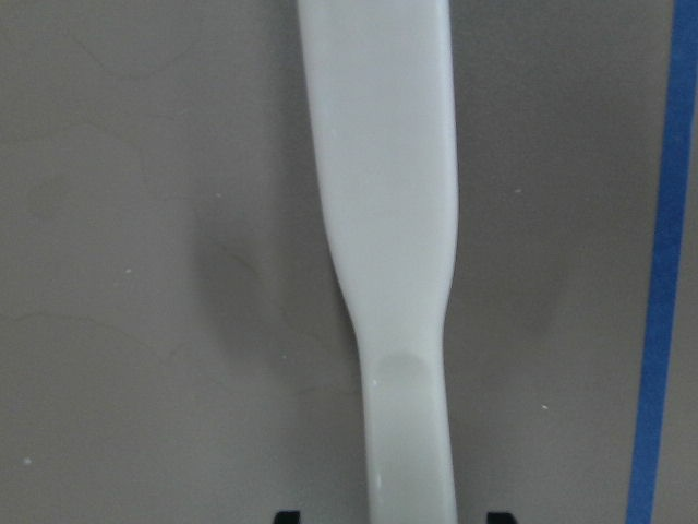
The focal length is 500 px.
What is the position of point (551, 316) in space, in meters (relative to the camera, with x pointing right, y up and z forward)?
(0.077, -0.021, 0.194)

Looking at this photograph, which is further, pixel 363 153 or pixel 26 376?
pixel 26 376

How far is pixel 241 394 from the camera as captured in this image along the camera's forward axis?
0.680 ft

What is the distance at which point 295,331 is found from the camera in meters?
0.20

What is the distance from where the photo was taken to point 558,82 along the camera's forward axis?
7.08 inches

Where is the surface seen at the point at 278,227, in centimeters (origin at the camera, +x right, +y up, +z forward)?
(-2.8, 1.3, 19.5)

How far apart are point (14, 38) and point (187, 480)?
7.43 inches

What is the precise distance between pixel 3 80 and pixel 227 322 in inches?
4.98

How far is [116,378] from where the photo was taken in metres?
0.21

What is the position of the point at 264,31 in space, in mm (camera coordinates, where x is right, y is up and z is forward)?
(-31, 83, 184)

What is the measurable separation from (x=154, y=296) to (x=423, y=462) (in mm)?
121

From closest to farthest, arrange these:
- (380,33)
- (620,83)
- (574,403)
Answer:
(380,33) < (620,83) < (574,403)

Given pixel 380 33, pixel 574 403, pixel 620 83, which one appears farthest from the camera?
pixel 574 403

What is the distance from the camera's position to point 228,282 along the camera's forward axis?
20.0cm

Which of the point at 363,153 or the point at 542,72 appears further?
the point at 542,72

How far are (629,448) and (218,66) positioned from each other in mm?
217

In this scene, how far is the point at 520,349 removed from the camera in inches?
7.74

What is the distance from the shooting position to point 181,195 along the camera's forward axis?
19.6cm

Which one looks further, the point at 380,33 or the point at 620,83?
the point at 620,83

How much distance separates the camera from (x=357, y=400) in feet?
0.67

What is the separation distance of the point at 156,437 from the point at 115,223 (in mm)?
91

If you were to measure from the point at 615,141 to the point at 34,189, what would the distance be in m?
0.22

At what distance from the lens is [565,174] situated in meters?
0.18
